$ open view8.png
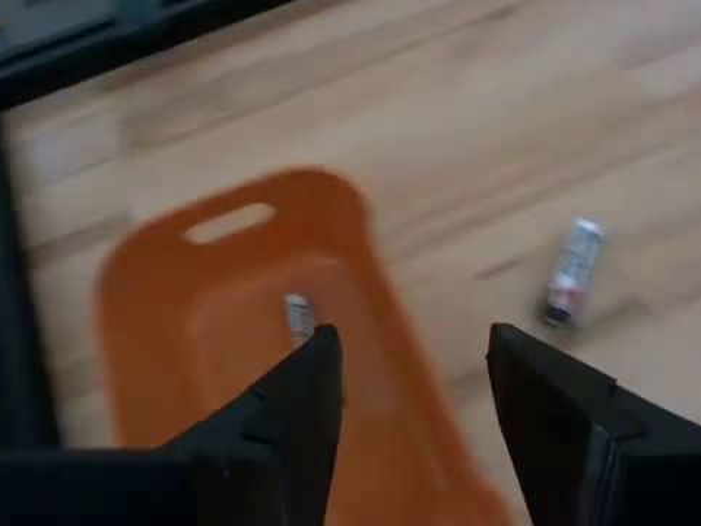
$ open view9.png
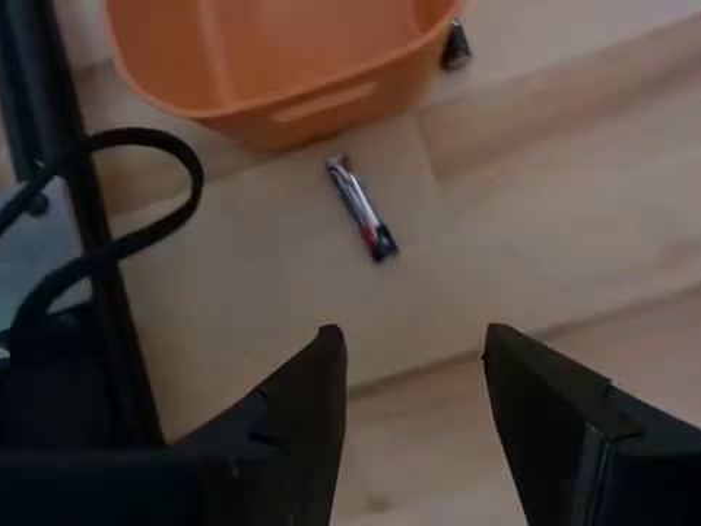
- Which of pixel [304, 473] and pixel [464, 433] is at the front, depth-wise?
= pixel [304, 473]
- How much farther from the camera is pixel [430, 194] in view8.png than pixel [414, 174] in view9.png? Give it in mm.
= 53
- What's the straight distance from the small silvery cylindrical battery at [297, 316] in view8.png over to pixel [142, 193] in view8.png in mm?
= 109
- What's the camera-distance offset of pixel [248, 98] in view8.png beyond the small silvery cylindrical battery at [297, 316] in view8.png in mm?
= 49
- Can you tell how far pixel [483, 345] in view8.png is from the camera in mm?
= 207
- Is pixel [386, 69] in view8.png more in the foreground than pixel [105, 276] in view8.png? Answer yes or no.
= No
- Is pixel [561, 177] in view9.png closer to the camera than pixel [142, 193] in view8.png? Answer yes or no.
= Yes
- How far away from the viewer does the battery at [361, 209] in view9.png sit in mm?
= 181
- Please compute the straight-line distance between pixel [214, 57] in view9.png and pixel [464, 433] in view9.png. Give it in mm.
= 177
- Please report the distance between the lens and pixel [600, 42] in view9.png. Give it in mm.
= 176
